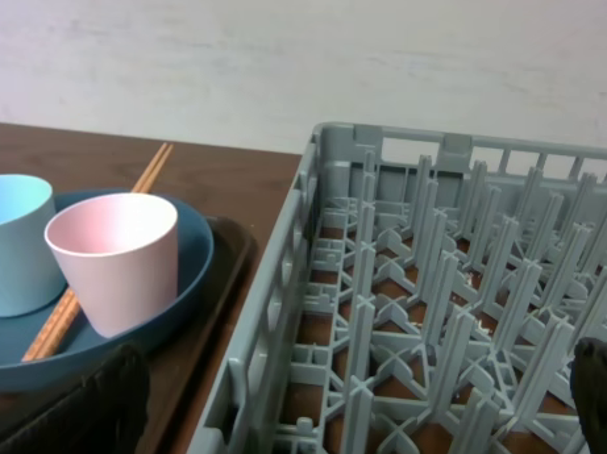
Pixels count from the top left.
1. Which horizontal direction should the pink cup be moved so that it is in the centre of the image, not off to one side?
right
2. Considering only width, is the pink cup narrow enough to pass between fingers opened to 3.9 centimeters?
no
